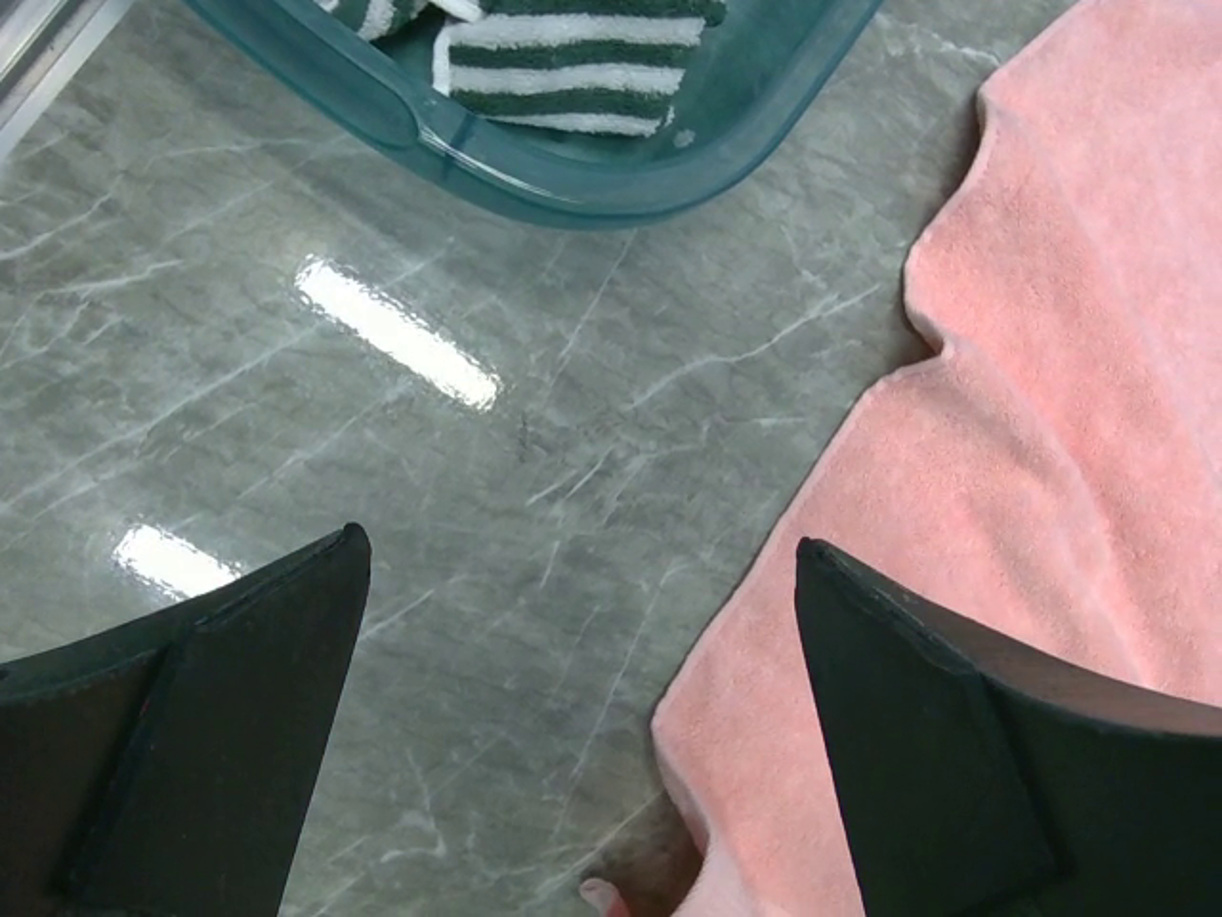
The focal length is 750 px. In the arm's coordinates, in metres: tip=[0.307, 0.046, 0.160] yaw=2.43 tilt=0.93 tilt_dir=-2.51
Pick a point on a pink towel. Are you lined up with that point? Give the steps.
Pink towel: at (1024, 476)
Where the gripper would land if lowered vertically: (482, 513)
Gap right in the image ≈ 0.260 m
Gap up in the image ≈ 0.018 m
Image right, in the arm's axes = (cos(yaw), sin(yaw)) = (cos(2.43), sin(2.43)) = (-0.757, 0.653)
Image up, in the arm's axes = (-sin(yaw), cos(yaw)) = (-0.653, -0.757)
Move = gap right * image right + gap up * image up = 0.260 * (-0.757, 0.653) + 0.018 * (-0.653, -0.757) = (-0.209, 0.156) m
Target = tip + move = (0.307, 0.046) + (-0.209, 0.156) = (0.098, 0.202) m
Distance to move = sqrt((-0.209)^2 + 0.156^2) = 0.261 m
Lined up (within 0.02 m)? 0.261 >= 0.02, so no
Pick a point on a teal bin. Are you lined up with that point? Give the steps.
Teal bin: at (531, 180)
Where the gripper would land if lowered vertically: (482, 513)
Gap right in the image ≈ 0.000 m
Gap up in the image ≈ 0.098 m
Image right, in the arm's axes = (cos(yaw), sin(yaw)) = (cos(2.43), sin(2.43)) = (-0.757, 0.653)
Image up, in the arm's axes = (-sin(yaw), cos(yaw)) = (-0.653, -0.757)
Move = gap right * image right + gap up * image up = 0.000 * (-0.757, 0.653) + 0.098 * (-0.653, -0.757) = (-0.064, -0.074) m
Target = tip + move = (0.307, 0.046) + (-0.064, -0.074) = (0.243, -0.028) m
Distance to move = sqrt((-0.064)^2 + (-0.074)^2) = 0.098 m
Lined up (within 0.02 m)? 0.098 >= 0.02, so no
